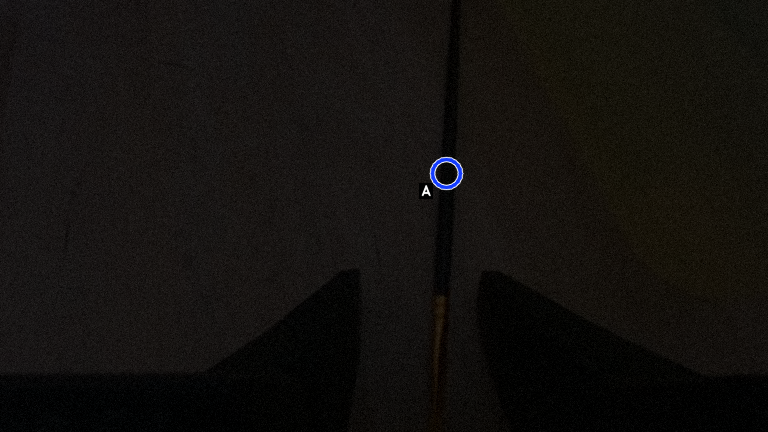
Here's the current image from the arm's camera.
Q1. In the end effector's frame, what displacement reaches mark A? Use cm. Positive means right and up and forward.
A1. (0.6, 3.0, 0.2)

